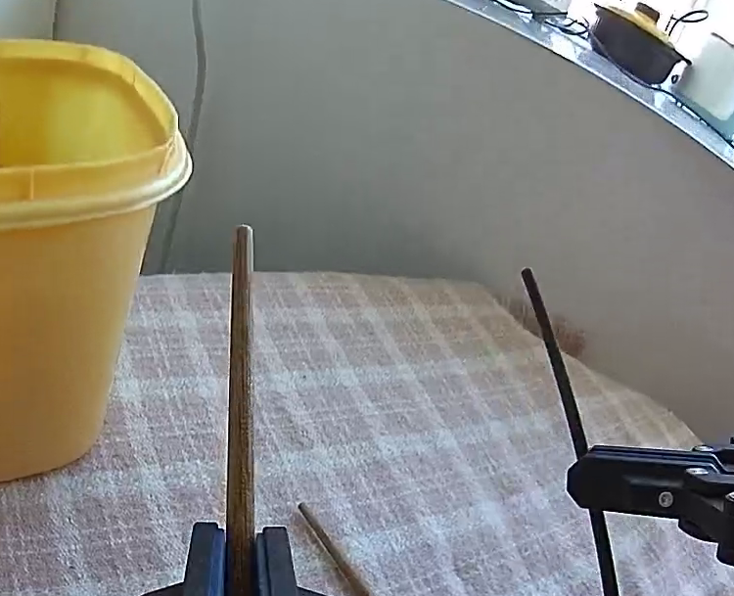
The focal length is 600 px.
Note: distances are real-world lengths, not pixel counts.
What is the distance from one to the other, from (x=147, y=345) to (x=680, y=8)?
115.8cm

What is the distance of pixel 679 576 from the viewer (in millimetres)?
294

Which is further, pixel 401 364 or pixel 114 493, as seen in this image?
pixel 401 364

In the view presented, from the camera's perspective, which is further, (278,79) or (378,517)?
(278,79)

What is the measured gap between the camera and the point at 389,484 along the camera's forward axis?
272 millimetres

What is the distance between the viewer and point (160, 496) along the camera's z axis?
0.22 m

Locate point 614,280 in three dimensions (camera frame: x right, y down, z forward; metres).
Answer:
(0.201, -0.020, 0.463)

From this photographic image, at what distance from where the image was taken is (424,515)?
10.46 inches

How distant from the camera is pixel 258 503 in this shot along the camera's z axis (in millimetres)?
236

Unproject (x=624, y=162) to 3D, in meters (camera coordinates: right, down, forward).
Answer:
(0.194, -0.104, 0.416)

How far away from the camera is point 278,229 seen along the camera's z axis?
19.63 inches

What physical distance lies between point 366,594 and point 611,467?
111 millimetres

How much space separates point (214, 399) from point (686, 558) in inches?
11.50

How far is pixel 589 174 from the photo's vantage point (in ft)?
1.40

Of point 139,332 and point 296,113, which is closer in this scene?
point 139,332

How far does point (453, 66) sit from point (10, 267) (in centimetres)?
35.5

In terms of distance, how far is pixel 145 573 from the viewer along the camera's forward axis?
0.19m
